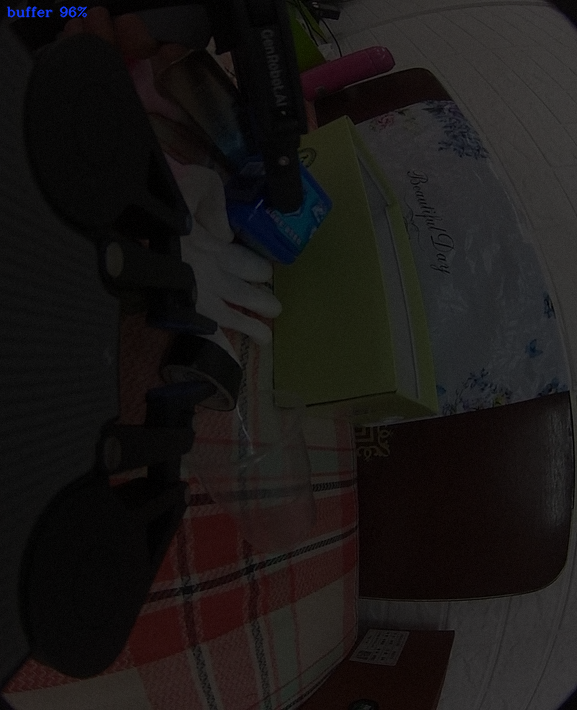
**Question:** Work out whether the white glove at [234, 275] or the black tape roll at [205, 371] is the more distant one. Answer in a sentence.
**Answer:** Depth comparison of the white glove at [234, 275] and the black tape roll at [205, 371]: the farther is the white glove.

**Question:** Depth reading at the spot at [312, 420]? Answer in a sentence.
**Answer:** The estimated depth of the spot at [312, 420] from the camera is 10.8 inches.

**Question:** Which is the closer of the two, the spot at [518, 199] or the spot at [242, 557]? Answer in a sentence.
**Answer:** Between the spot at [518, 199] and the spot at [242, 557], the one that comes first in depth is the spot at [242, 557].

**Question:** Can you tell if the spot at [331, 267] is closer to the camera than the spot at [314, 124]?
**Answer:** Yep.

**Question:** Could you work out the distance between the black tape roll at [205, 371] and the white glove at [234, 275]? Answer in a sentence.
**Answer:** The distance from the black tape roll at [205, 371] to the white glove at [234, 275] is 4.3 inches.

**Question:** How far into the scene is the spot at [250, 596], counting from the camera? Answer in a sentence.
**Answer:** The spot at [250, 596] has a depth from the camera of 6.7 inches.

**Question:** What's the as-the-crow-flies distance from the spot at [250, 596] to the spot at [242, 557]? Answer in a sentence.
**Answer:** The spot at [250, 596] and the spot at [242, 557] are 1.2 inches apart.

